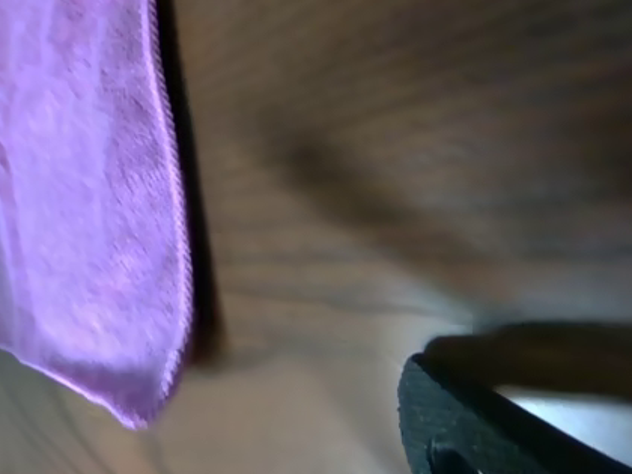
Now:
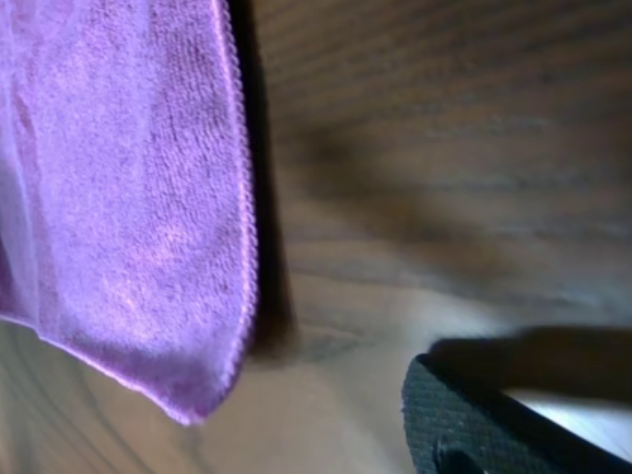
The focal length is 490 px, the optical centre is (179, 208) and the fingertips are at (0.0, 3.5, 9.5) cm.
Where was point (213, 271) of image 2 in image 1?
[159, 293]
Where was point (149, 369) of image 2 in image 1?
[110, 383]
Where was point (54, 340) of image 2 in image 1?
[33, 363]
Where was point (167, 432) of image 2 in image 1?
[133, 443]
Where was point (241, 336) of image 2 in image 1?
[180, 350]
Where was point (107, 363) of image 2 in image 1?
[77, 381]
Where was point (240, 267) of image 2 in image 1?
[178, 289]
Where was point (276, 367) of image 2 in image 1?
[213, 376]
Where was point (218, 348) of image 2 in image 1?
[165, 361]
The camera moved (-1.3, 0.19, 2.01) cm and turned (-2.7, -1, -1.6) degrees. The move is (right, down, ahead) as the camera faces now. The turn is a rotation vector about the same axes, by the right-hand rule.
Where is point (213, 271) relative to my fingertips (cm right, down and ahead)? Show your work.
Match in image 1: (159, 293)
Lens distortion: small
Without the rotation = (159, 293) rotated by (2.7, 1, 1.6) degrees = (166, 269)
Shift in x = 166 - 213 = -47 px
Pixels from centre = 166 - 179 = -13 px
Depth = (focal length × move right - pixels from centre × move ahead) / shift = (490 × (-1.3) - (-13) × 2.01) / (-47) = (-637 - (-26.13)) / (-47) = -610.87 / (-47) = 13.0 cm
Right of the camera = (x - centre x) × depth / focal length = (213 - 179) × 13.0 / 490 = 0.9 cm
Down from the camera = (y - centre y) × depth / focal length = (271 - 208) × 13.0 / 490 = 1.7 cm
Offset = (right, down, depth) - fingertips = (0.9, 1.7, 13.0) - (0.0, 3.5, 9.5) = (0.9, -1.8, 3.5) cm
Between the fingers? no
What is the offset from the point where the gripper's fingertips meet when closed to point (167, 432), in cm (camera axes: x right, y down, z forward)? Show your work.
Match in image 1: (133, 443)
Lens distortion: small
Without the rotation = (133, 443) rotated by (2.7, 1, 1.6) degrees = (136, 414)
Shift in x = 136 - 167 = -31 px
Pixels from centre = 136 - 179 = -43 px
Depth = (focal length × move right - pixels from centre × move ahead) / shift = (490 × (-1.3) - (-43) × 2.01) / (-31) = (-637 - (-86.43)) / (-31) = -550.57 / (-31) = 17.8 cm
Right of the camera = (x - centre x) × depth / focal length = (167 - 179) × 17.8 / 490 = -0.4 cm
Down from the camera = (y - centre y) × depth / focal length = (432 - 208) × 17.8 / 490 = 8.1 cm
Offset = (right, down, depth) - fingertips = (-0.4, 8.1, 17.8) - (0.0, 3.5, 9.5) = (-0.4, 4.6, 8.3) cm
Between the fingers? no
